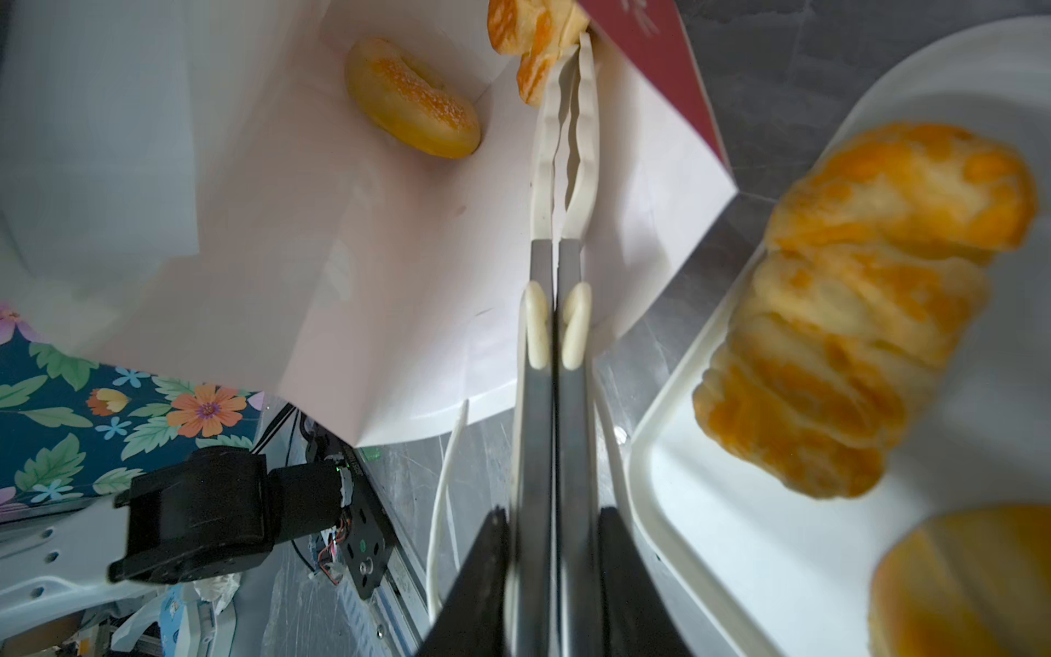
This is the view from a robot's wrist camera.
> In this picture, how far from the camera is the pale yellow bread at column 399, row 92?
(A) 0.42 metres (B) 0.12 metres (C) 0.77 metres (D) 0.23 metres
(D) 0.23 metres
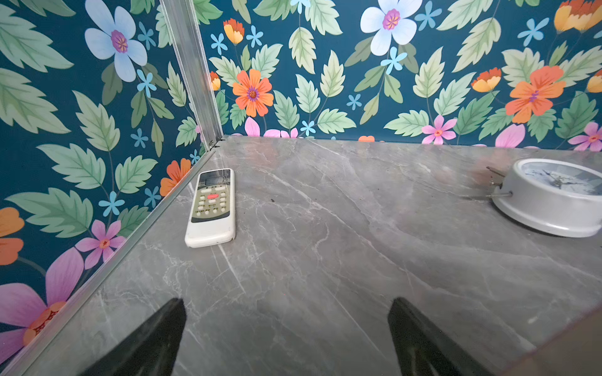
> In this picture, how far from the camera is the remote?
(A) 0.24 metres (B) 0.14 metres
(A) 0.24 metres
